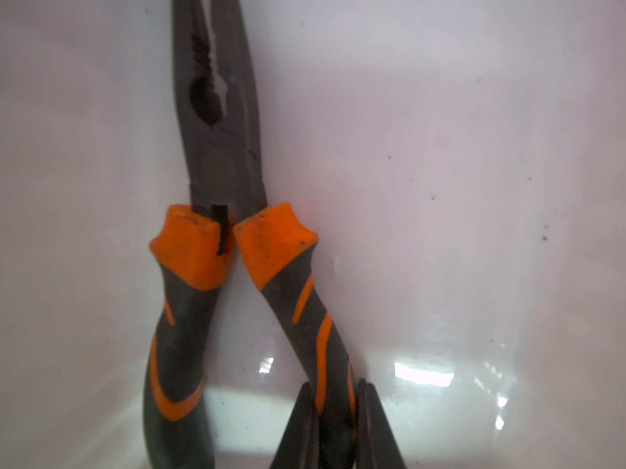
**In 3D, how far are the fingertips from the pliers @ <337, 432>? Reply in plain English.**
Roughly 2.0 cm.

